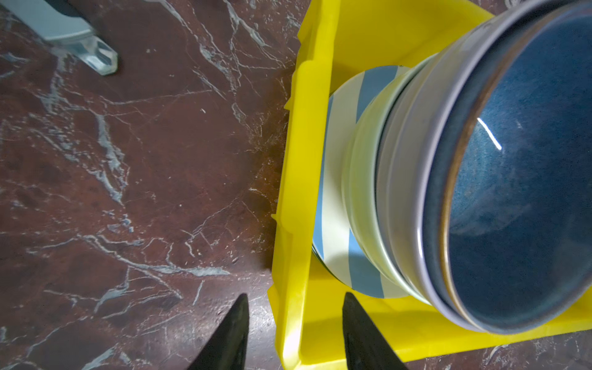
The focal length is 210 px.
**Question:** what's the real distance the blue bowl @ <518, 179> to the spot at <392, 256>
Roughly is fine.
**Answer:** 12 cm

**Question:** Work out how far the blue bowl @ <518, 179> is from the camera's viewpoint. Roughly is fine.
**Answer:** 15 cm

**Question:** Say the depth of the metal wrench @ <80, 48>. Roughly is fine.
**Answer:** 15 cm

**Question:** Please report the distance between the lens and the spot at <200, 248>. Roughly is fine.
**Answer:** 19 cm

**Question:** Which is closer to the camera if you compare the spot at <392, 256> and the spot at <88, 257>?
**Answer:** The spot at <392, 256>

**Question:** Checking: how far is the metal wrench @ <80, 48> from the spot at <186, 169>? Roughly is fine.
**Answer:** 11 cm

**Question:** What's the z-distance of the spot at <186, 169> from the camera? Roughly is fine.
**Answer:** 18 cm

